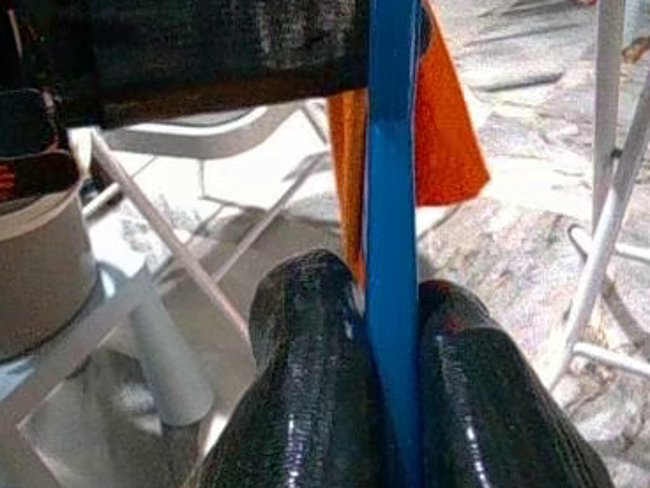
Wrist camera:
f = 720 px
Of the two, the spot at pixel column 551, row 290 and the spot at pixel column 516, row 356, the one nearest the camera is the spot at pixel column 516, row 356.
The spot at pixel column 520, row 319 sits 43.9 in from the camera.
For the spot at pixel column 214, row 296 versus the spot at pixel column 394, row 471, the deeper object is the spot at pixel column 214, row 296.
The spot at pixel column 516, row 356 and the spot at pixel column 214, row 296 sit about 37.0 in from each other.
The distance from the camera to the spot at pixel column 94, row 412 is 41.2 in.
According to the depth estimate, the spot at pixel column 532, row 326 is 43.3 in from the camera.
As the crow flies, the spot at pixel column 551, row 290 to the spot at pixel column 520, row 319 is 3.4 in.
